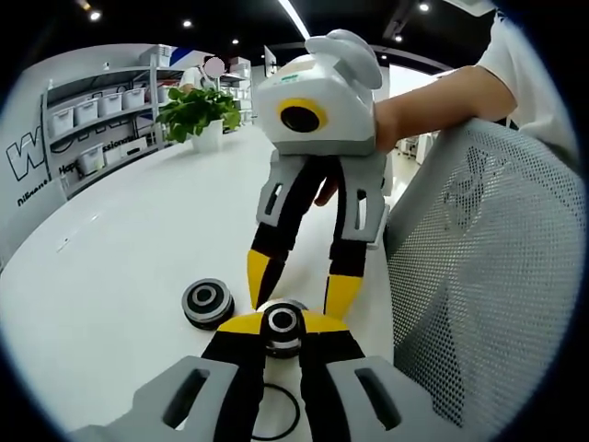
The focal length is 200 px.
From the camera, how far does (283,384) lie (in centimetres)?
9.6

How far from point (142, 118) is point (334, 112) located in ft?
10.121

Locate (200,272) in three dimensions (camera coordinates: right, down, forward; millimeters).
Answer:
(-94, 49, 181)

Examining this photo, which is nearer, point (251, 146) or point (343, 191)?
point (343, 191)

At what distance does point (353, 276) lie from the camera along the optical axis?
0.116 meters

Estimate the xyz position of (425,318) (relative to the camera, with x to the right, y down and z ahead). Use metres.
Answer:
(0.120, 0.084, 0.128)

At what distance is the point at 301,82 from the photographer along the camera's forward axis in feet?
0.257

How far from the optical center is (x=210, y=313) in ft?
0.401

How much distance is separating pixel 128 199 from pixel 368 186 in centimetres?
51.7

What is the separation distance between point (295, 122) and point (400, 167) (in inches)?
164.31

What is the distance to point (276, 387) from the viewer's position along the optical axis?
9.4 centimetres

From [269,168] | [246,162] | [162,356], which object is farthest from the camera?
[246,162]

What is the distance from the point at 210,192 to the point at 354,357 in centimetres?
35.5

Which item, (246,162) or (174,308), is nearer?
(174,308)

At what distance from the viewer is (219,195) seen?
334mm

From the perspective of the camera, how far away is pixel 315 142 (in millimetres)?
118

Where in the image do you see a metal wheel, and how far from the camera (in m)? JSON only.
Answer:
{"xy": [282, 323], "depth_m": 0.119}

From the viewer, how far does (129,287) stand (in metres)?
0.152
